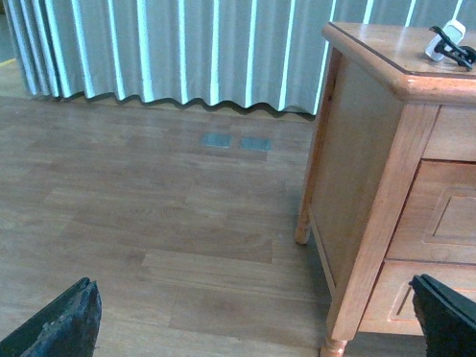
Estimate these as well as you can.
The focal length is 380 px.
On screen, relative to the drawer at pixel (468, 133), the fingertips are lower.
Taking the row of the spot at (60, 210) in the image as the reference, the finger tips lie below it.
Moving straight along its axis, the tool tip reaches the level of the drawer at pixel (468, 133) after 32.4 cm.
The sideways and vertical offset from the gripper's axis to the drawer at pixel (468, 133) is 26.8 cm right and 6.2 cm down.
